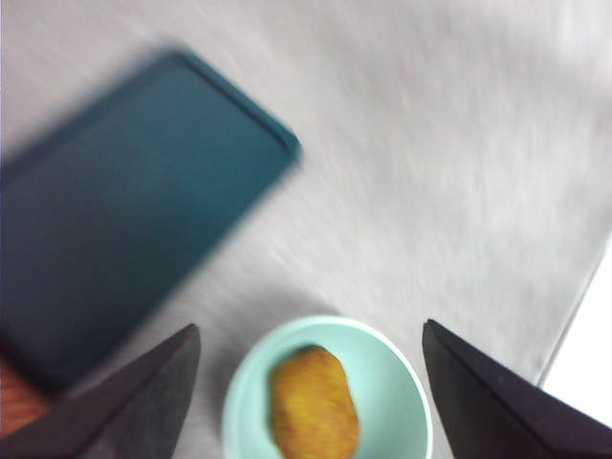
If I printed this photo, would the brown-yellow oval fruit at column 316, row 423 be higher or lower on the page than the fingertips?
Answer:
lower
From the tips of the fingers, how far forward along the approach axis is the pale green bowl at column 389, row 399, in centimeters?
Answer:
around 12.9cm
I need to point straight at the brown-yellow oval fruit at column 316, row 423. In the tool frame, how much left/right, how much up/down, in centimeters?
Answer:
right: 0.1cm, down: 12.7cm
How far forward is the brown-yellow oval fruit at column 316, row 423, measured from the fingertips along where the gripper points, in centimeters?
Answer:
around 9.7cm
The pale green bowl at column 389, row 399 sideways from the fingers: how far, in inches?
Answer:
right: 2.0in
